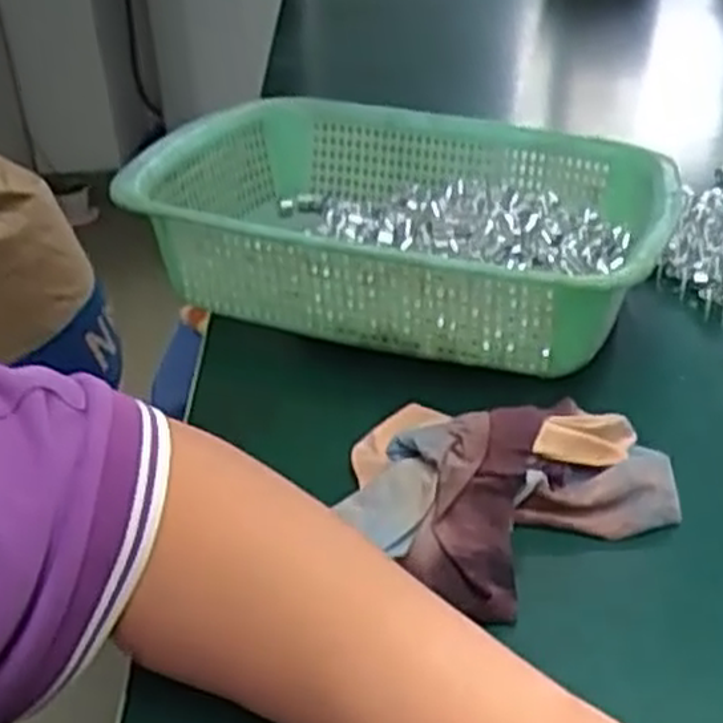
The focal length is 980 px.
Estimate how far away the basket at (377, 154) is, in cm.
58.5
